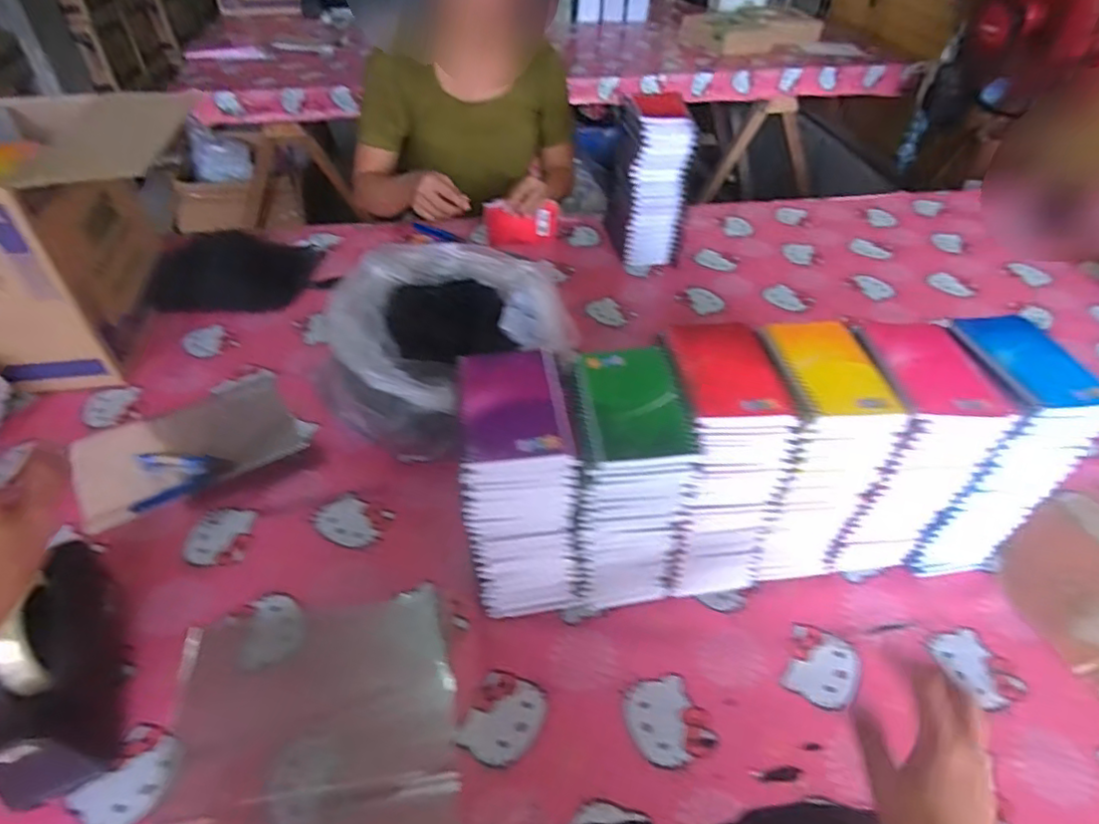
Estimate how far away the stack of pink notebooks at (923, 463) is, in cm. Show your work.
Edges: (923, 323), (893, 567)
True size: about 25.3 cm
Apparent size = sqrt((923 - 893)^2 + (567 - 323)^2) = 246 px
Focal length: about 630 px
Distance from the camera = focal length * true size / apparent size = 630 * 25.3 / 246 = 64.8 cm
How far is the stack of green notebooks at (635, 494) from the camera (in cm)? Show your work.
Edges: (634, 349), (640, 602)
True size: about 24.6 cm
Apparent size = sqrt((640 - 634)^2 + (602 - 349)^2) = 253 px
Distance from the camera = focal length * true size / apparent size = 630 * 24.6 / 253 = 61.3 cm
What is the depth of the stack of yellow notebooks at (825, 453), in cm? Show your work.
Edges: (825, 322), (822, 574)
True size: about 26.1 cm
Apparent size = sqrt((825 - 822)^2 + (574 - 322)^2) = 252 px
Distance from the camera = focal length * true size / apparent size = 630 * 26.1 / 252 = 65.2 cm
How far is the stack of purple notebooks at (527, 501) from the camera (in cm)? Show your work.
Edges: (519, 351), (519, 616)
True size: about 25.5 cm
Apparent size = 616 - 351 = 265 px
Distance from the camera = focal length * true size / apparent size = 630 * 25.5 / 265 = 60.6 cm
